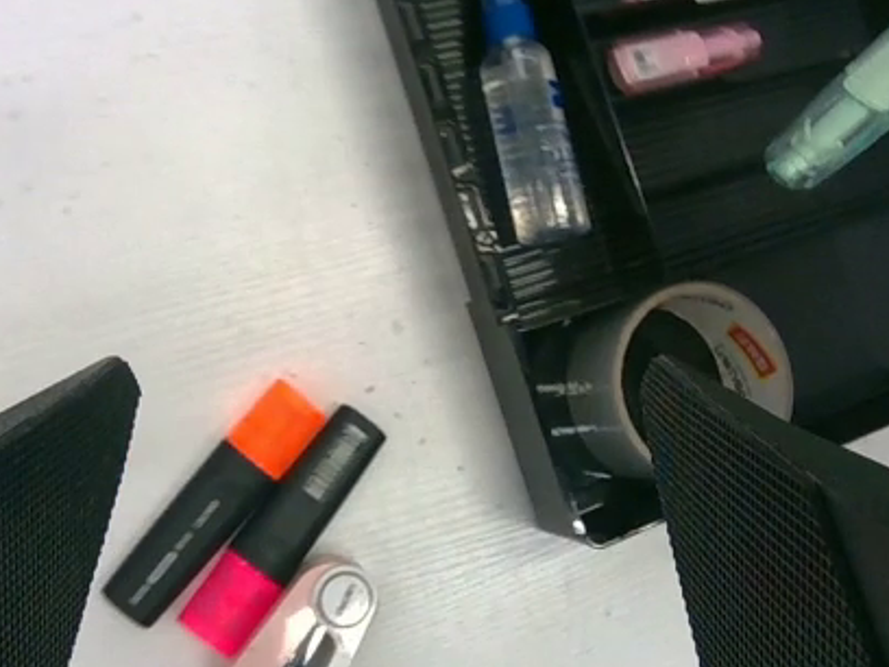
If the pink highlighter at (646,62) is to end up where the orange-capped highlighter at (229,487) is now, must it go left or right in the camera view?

left

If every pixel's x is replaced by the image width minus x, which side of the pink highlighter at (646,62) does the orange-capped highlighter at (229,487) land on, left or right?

right

